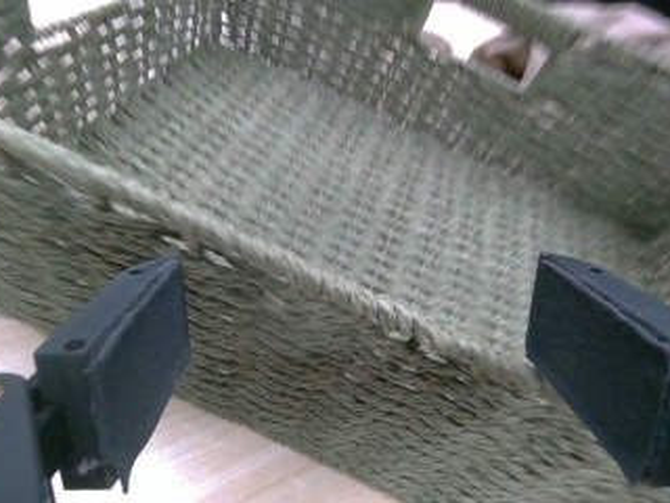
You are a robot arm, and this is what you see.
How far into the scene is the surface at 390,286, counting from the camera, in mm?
265
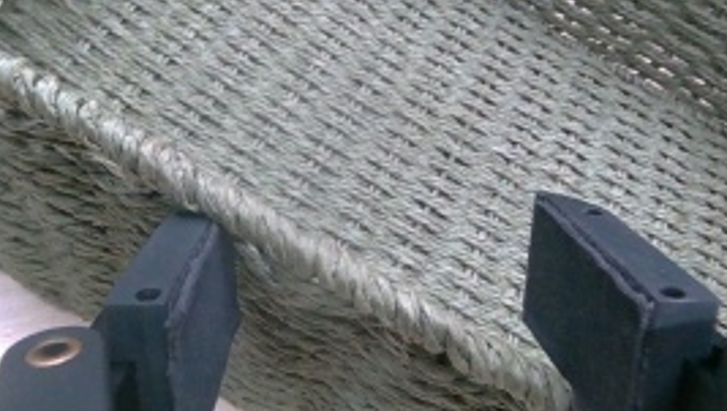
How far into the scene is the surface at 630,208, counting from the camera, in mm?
279
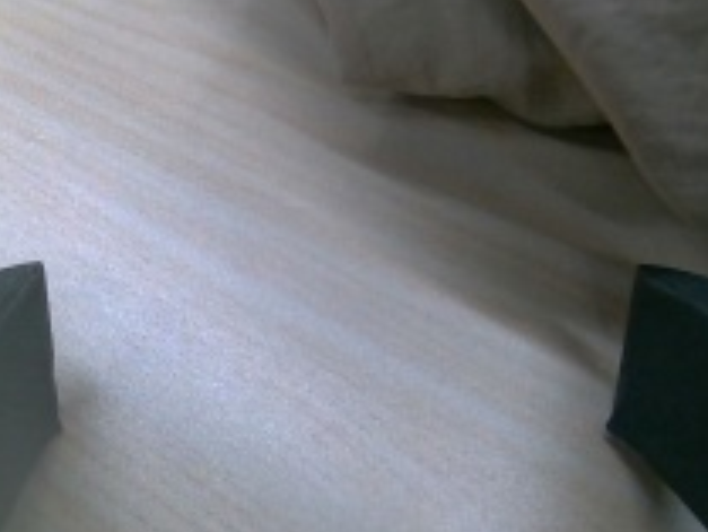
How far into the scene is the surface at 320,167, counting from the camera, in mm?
125
